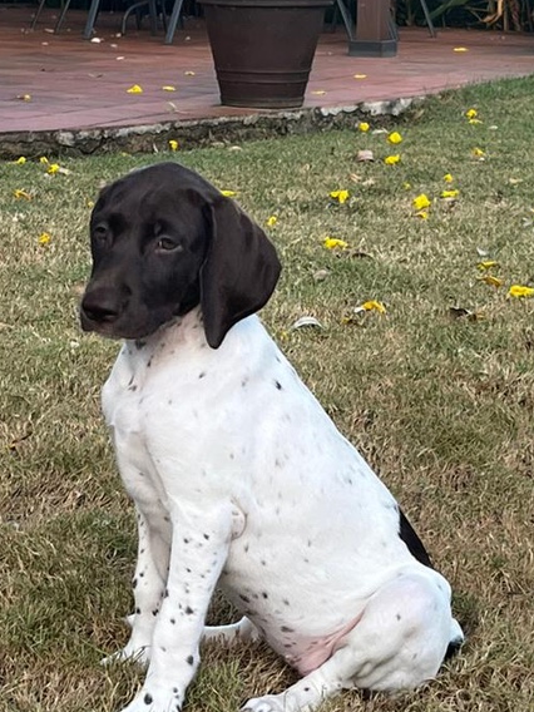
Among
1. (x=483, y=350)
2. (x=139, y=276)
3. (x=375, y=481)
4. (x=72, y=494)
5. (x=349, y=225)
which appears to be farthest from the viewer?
(x=349, y=225)

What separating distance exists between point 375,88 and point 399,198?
9.49ft

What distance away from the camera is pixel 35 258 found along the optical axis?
190 inches

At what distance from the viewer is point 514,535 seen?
3006 millimetres

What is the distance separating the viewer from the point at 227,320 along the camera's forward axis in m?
2.18

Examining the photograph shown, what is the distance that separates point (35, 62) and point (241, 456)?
27.0ft

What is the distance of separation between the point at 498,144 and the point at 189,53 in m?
3.88

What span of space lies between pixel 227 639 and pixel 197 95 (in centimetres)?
611

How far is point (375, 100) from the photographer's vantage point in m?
8.35

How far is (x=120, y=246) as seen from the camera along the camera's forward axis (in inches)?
85.3

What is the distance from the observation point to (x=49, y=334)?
4079 mm

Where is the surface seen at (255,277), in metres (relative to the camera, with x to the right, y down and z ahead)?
(-0.02, -0.12, 2.18)

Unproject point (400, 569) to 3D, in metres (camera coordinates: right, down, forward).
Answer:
(0.23, 0.36, 2.42)

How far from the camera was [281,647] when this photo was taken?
2446 mm

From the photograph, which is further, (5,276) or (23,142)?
(23,142)

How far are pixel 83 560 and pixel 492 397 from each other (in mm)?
1428

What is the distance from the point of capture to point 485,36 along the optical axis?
13.8 meters

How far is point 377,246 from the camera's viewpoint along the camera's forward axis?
5303 millimetres

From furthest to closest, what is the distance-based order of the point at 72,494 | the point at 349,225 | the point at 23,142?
the point at 23,142
the point at 349,225
the point at 72,494

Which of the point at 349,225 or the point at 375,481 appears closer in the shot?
the point at 375,481

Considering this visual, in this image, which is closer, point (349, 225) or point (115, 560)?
point (115, 560)

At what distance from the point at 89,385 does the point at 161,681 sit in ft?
4.93

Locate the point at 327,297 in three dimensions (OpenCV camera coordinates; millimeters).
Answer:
(193, -185, 4551)
